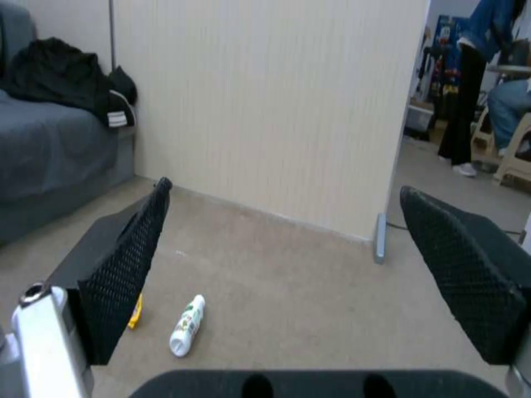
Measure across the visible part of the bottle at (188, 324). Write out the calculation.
True size ≈ 4.5 cm
Edge pixels: (179, 320), (197, 329)
Size in pixels = √((197 − 179)² + (329 − 320)²) = 20 px
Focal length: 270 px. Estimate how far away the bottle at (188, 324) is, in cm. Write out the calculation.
Distance = focal length × true size / size in pixels = 270 × 4.5 / 20 = 60.8 cm
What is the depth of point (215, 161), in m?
1.250
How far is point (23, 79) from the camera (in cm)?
110.0
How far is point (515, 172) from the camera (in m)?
2.135
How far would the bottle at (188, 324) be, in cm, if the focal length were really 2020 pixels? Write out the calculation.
Distance = focal length × true size / size in pixels = 2020 × 4.5 / 20 = 454.5 cm
